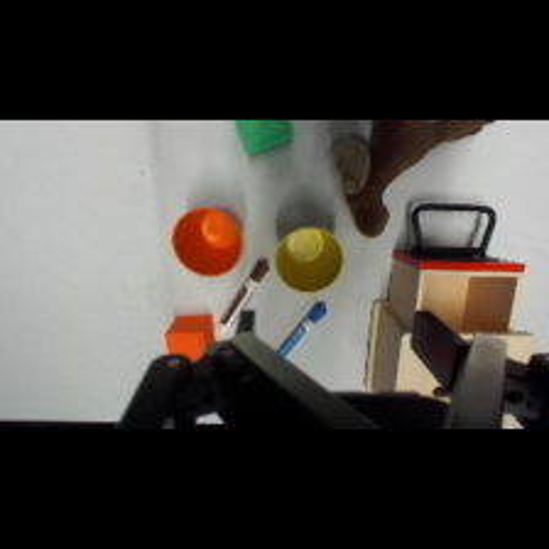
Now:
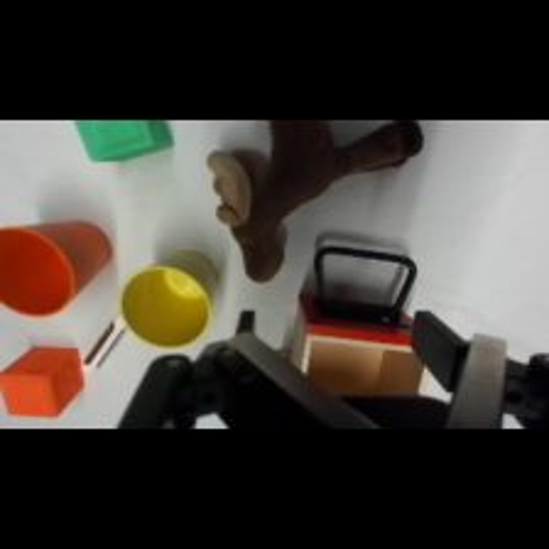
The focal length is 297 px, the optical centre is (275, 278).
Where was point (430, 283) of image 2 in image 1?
[504, 228]
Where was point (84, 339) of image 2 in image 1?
[218, 305]
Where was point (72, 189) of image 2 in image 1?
[214, 183]
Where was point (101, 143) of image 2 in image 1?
[255, 140]
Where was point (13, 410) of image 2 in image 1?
hidden
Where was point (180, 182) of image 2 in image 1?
[297, 167]
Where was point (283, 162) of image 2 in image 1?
[391, 139]
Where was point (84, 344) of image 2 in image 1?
[218, 309]
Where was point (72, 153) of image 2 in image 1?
[216, 154]
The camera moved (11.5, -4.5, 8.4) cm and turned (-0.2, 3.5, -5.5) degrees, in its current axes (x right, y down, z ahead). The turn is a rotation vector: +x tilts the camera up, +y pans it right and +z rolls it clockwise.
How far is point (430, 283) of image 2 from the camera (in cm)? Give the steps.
Match in image 1: (504, 228)
Lens distortion: small
Corrected for the turn = (504, 228) rotated by (0.2, -3.5, 5.5) degrees = (480, 250)
Parallax in x = 480 - 430 = 50 px
Pixels from centre = 480 - 275 = 205 px
Depth = (focal length * move right - pixels from centre * move ahead) / parallax = (297 * 11.5 - 205 * 8.4) / 50 = (3415.5 - 1722) / 50 = 1693.5 / 50 = 33.9 cm
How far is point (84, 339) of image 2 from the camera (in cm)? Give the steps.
Match in image 1: (218, 305)
Lens distortion: small
Corrected for the turn = (218, 305) rotated by (0.2, -3.5, 5.5) degrees = (197, 298)
Parallax in x = 197 - 84 = 113 px
Pixels from centre = 197 - 275 = -78 px
Depth = (focal length * move right - pixels from centre * move ahead) / parallax = (297 * 11.5 - (-78) * 8.4) / 113 = (3415.5 - (-655.2)) / 113 = 4070.7 / 113 = 36.0 cm
